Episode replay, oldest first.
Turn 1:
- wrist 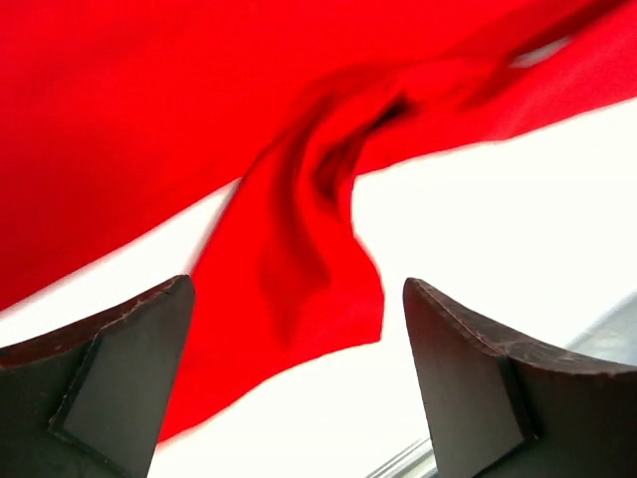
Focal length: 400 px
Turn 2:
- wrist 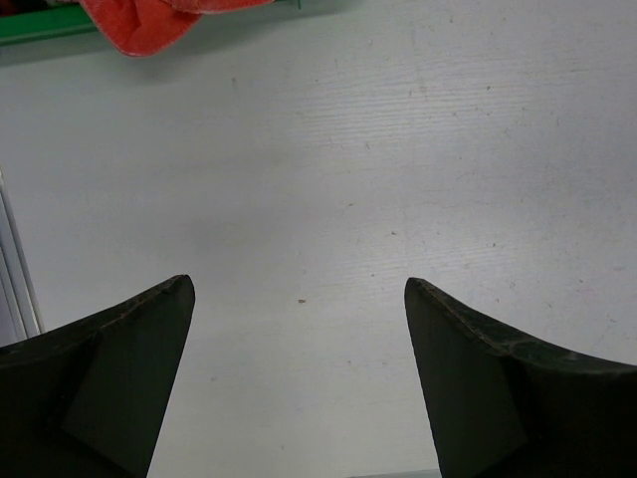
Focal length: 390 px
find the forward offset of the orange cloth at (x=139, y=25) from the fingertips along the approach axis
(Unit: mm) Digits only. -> 171
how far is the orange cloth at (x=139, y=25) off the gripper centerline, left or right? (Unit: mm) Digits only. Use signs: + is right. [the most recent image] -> -101
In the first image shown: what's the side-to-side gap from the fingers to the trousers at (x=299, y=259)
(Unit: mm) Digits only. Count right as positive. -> -6
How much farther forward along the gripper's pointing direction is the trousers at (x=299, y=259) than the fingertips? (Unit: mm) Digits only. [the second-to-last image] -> 67
